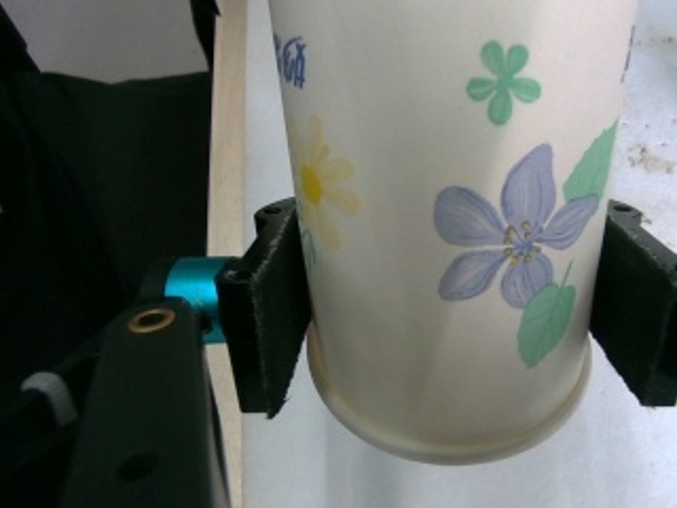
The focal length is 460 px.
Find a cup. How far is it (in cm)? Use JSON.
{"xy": [451, 98], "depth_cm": 6.1}
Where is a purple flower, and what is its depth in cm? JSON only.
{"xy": [510, 236], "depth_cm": 7.1}
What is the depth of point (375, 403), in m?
0.088
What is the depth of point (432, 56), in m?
0.059
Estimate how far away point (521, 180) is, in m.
0.067
